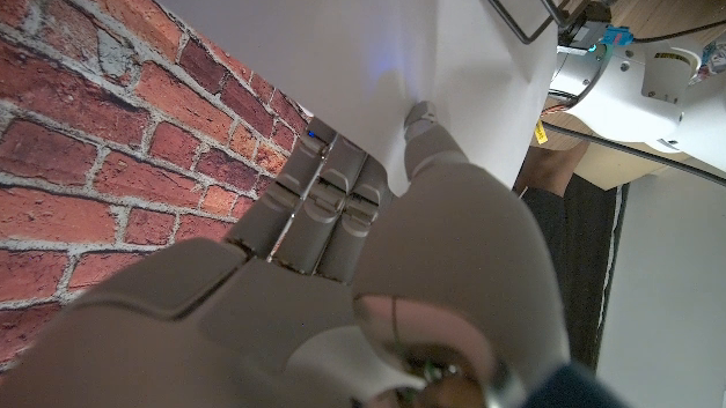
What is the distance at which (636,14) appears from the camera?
323 millimetres

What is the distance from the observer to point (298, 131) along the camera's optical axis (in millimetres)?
798

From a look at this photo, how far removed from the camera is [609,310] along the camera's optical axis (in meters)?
1.494

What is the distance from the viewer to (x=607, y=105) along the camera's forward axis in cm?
26.7

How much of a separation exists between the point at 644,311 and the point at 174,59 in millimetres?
2037

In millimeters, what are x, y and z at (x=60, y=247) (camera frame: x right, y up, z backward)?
(-394, -54, -339)

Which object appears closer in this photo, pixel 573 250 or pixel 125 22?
pixel 125 22

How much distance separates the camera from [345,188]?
11.3 cm

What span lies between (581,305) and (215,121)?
2.086m

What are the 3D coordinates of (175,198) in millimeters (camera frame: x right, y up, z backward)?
(-349, 9, -486)

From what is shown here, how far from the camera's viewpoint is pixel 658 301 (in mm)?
1217

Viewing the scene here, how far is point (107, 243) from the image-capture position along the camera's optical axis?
1.270ft

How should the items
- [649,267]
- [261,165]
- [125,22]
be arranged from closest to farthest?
[125,22], [261,165], [649,267]

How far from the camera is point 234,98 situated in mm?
558

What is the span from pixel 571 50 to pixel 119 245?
2.063 ft

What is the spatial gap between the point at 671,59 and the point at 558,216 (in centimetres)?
67.2

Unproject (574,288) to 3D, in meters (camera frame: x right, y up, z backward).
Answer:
(1.331, -0.493, -1.604)

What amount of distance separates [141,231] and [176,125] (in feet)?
0.578

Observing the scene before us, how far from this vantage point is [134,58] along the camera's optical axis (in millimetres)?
376

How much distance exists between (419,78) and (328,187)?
0.210 feet

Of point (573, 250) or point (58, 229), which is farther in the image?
point (573, 250)

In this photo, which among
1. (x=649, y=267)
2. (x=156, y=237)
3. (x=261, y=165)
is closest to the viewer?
(x=156, y=237)

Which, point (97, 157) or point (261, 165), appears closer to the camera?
point (97, 157)
